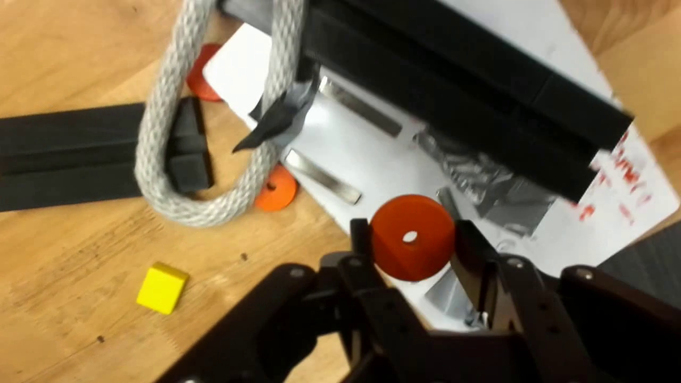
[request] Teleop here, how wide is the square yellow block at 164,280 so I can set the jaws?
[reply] 1.1 inches
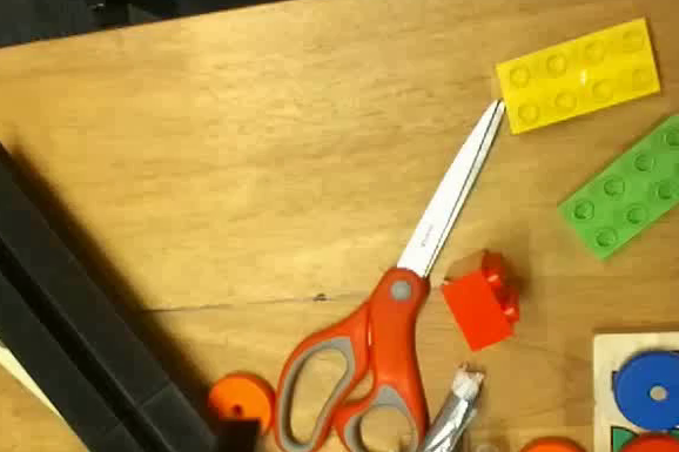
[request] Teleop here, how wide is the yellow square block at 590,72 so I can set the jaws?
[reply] 1.2 inches
